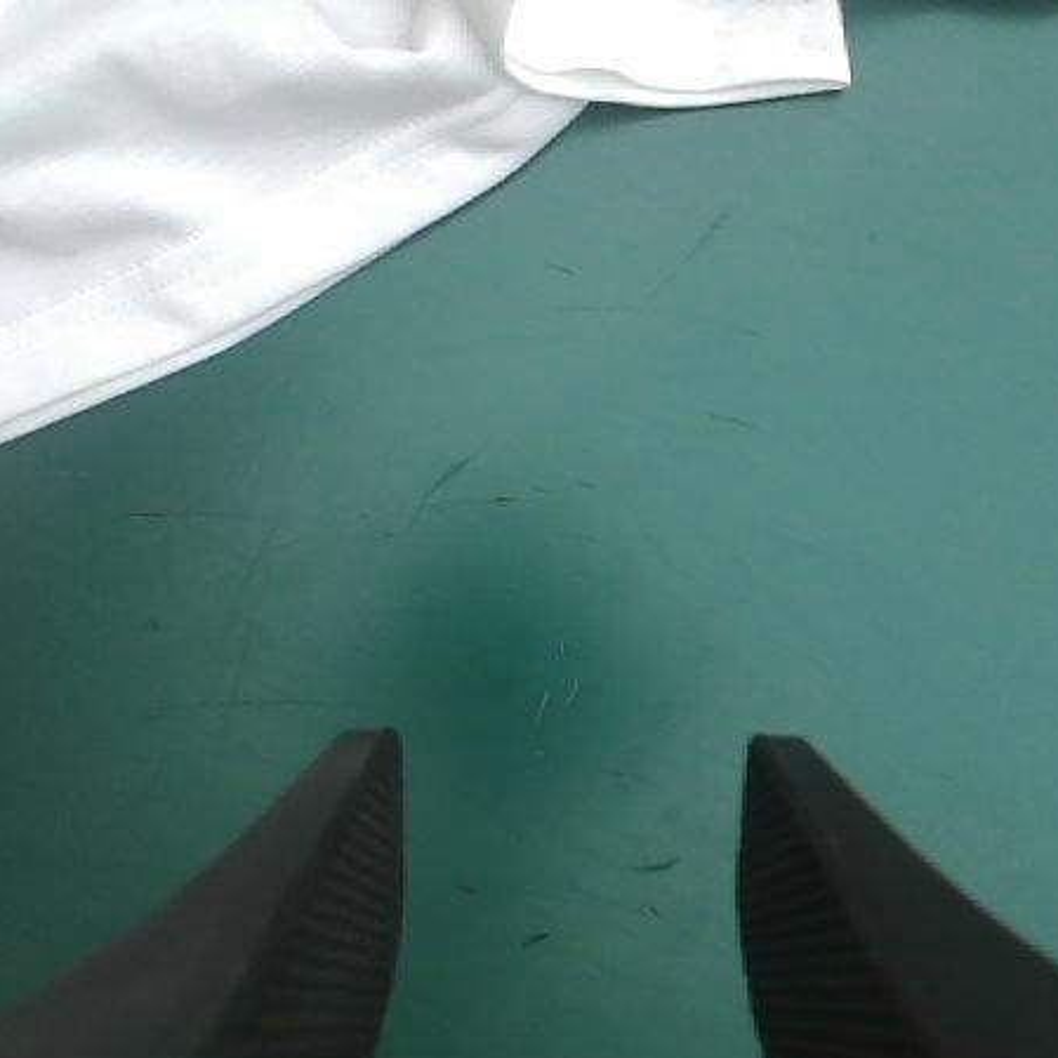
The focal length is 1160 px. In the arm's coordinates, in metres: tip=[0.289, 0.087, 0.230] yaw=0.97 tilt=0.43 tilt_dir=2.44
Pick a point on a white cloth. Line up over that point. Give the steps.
White cloth: pixel (74, 194)
Spot straight below the gripper: (533, 690)
Gap right in the image ~ -0.104 m
Gap up in the image ~ 0.109 m
Image right, in the arm's axes = (cos(yaw), sin(yaw)) = (cos(0.97), sin(0.97)) = (0.565, 0.825)
Image up, in the arm's axes = (-sin(yaw), cos(yaw)) = (-0.825, 0.565)
Move = gap right * image right + gap up * image up = -0.104 * (0.565, 0.825) + 0.109 * (-0.825, 0.565) = (-0.149, -0.024) m
Goal = tip + move = (0.289, 0.087) + (-0.149, -0.024) = (0.140, 0.063) m
Length of the move = sqrt((-0.149)**2 + (-0.024)**2) = 0.151 m
Lined up already (within 0.02 m)? 0.151 >= 0.02, so no
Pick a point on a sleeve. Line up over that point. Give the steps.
Sleeve: pixel (649, 53)
Spot straight below the gripper: (533, 690)
Gap right in the image ~ 0.024 m
Gap up in the image ~ 0.147 m
Image right, in the arm's axes = (cos(yaw), sin(yaw)) = (cos(0.97), sin(0.97)) = (0.565, 0.825)
Image up, in the arm's axes = (-sin(yaw), cos(yaw)) = (-0.825, 0.565)
Move = gap right * image right + gap up * image up = 0.024 * (0.565, 0.825) + 0.147 * (-0.825, 0.565) = (-0.108, 0.103) m
Goal = tip + move = (0.289, 0.087) + (-0.108, 0.103) = (0.181, 0.190) m
Length of the move = sqrt((-0.108)**2 + 0.103**2) = 0.149 m
Lined up already (within 0.02 m)? 0.149 >= 0.02, so no
